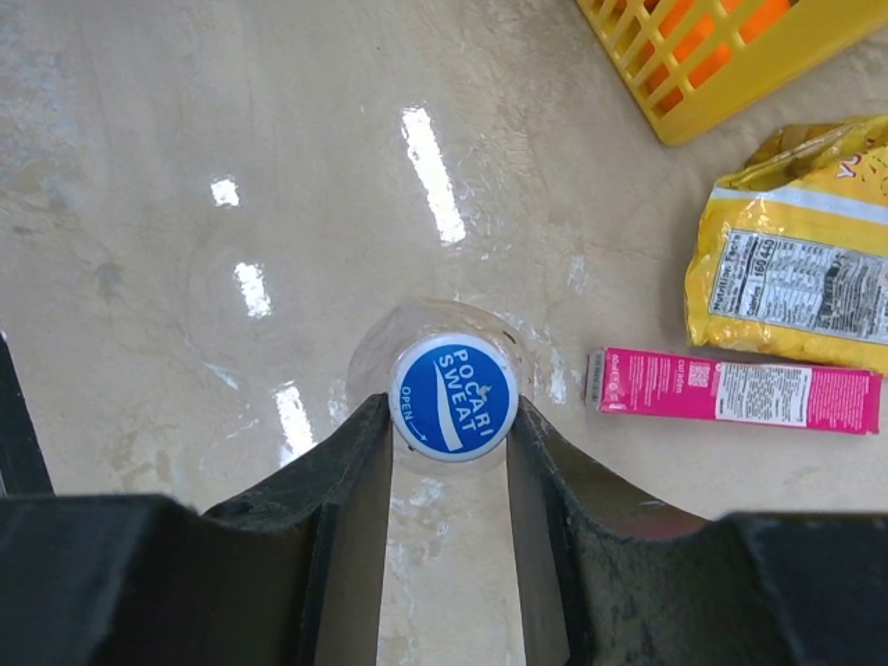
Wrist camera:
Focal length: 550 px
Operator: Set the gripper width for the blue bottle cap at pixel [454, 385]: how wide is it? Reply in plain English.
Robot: About 3 cm.
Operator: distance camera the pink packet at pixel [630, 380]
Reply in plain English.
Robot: Roughly 30 cm.
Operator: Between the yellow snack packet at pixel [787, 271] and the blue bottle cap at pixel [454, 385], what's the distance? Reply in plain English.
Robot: Around 27 cm.
